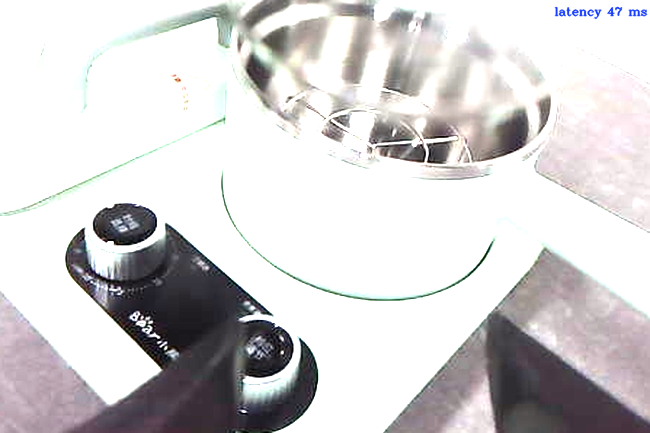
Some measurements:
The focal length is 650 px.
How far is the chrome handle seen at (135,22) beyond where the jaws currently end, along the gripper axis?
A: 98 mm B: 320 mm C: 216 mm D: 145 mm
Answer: C: 216 mm
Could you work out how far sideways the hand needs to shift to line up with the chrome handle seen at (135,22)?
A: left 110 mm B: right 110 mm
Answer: A: left 110 mm
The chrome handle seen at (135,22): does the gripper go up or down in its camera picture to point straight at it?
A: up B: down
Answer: A: up
